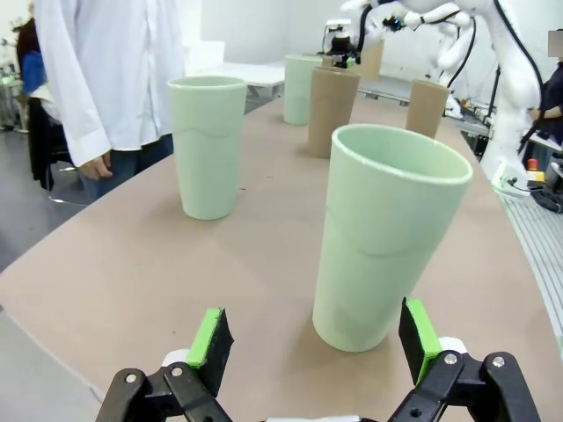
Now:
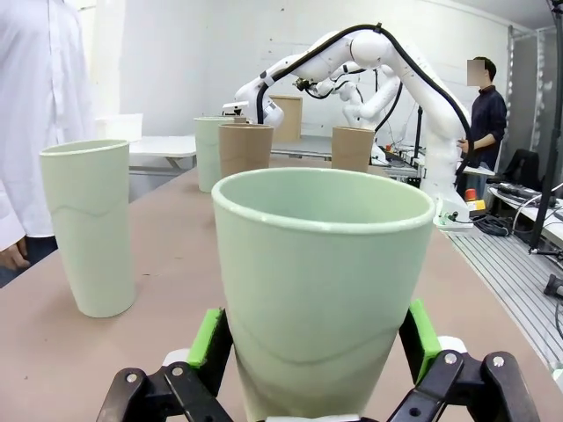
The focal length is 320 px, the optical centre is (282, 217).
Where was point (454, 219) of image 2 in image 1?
[512, 184]
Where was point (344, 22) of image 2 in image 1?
out of view
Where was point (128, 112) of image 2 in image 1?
[210, 38]
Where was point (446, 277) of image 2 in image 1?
[489, 231]
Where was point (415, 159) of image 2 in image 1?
[488, 118]
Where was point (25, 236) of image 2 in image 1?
[111, 150]
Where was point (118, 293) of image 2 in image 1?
[222, 200]
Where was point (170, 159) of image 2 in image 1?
[251, 87]
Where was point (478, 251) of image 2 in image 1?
[529, 219]
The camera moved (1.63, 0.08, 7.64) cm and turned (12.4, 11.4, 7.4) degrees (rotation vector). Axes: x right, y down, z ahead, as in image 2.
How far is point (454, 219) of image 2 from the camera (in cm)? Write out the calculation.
Match in image 1: (512, 184)
Lens distortion: too large to triangulate
Depth ≈ 92.1 cm
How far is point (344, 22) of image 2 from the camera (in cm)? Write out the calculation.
Match in image 1: out of view, so can't triangulate
Depth ≈ 318.4 cm
